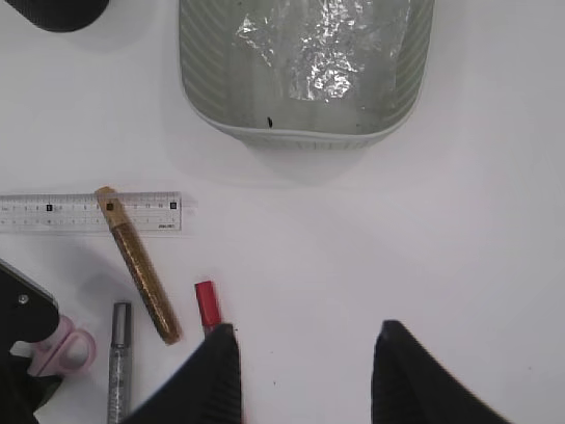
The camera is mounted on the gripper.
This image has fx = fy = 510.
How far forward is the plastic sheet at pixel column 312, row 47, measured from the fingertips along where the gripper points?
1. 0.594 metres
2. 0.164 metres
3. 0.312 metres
3
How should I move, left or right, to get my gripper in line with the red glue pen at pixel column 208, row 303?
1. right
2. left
2
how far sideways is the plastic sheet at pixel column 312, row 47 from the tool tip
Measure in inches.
right by 0.5 inches
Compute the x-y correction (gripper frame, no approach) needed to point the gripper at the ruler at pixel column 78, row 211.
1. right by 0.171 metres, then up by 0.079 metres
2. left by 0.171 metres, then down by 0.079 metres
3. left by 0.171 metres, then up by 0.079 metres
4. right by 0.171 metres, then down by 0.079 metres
2
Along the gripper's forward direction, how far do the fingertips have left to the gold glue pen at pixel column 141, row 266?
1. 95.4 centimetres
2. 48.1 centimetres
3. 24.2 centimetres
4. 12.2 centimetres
3
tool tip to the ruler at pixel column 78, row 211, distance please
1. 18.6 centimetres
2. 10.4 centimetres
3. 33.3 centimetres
3
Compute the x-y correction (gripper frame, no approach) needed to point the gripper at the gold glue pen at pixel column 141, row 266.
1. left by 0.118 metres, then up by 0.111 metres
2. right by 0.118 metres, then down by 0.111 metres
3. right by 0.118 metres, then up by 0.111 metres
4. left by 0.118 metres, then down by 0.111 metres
4
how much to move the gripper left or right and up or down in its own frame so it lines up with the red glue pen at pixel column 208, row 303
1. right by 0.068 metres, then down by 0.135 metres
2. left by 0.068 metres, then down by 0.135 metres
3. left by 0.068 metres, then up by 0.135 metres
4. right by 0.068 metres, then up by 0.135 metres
2
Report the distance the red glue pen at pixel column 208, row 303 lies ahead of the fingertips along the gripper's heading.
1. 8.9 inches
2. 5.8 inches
1
